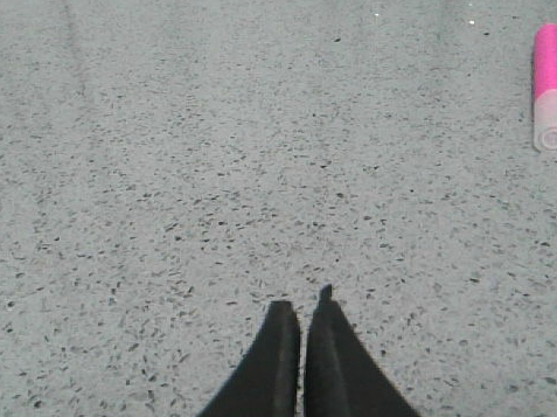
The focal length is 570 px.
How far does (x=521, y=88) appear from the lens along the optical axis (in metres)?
0.305

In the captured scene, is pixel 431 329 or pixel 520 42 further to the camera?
pixel 520 42

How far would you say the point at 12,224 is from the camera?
236 millimetres

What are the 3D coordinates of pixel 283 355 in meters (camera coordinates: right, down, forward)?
(0.001, 0.023, 0.091)

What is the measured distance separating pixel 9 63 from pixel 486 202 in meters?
0.306

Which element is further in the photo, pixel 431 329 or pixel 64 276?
pixel 64 276

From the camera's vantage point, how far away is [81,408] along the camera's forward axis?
6.57 inches

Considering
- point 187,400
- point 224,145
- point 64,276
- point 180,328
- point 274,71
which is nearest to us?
point 187,400

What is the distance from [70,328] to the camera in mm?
190

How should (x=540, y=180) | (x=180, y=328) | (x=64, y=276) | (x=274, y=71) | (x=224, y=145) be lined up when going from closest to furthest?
1. (x=180, y=328)
2. (x=64, y=276)
3. (x=540, y=180)
4. (x=224, y=145)
5. (x=274, y=71)

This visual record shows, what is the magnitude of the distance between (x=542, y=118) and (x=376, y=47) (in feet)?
0.421

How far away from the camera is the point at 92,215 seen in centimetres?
23.7

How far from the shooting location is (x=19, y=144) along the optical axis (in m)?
0.288

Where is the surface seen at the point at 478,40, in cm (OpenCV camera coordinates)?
(12.9, -10.8, 36.2)

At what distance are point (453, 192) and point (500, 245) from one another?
0.035 meters

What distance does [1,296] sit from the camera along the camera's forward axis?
0.670 ft

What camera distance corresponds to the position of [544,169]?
0.242m

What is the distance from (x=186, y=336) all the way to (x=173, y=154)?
0.111 m

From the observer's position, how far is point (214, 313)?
7.51 inches

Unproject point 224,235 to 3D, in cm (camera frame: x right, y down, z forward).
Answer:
(-2.0, 1.0, 22.2)

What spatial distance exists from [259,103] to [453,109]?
0.334 feet

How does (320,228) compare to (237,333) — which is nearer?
(237,333)
